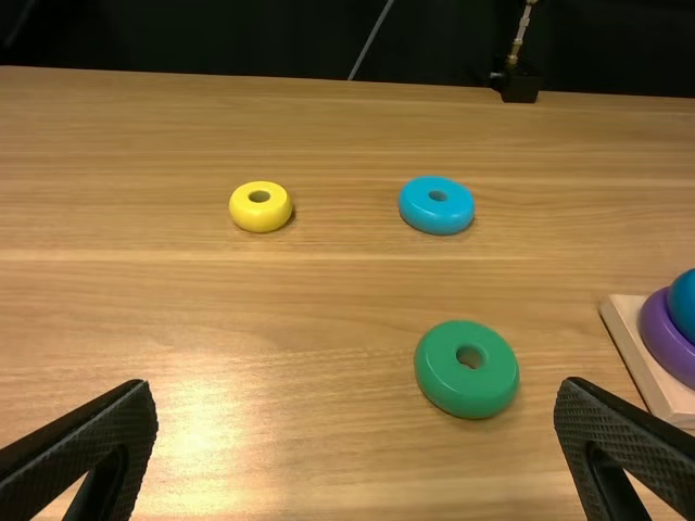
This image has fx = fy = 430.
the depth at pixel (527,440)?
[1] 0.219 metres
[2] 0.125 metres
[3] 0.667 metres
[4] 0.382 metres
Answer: 1
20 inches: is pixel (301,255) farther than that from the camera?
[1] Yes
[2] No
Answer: 2
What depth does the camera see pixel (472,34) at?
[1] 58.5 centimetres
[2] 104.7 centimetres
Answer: 1
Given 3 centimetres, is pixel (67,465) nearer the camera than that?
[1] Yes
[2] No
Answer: 2
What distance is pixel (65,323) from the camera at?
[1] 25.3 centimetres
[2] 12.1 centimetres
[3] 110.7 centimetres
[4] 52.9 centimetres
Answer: 1
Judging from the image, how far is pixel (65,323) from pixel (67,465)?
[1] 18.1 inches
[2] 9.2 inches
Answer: 2
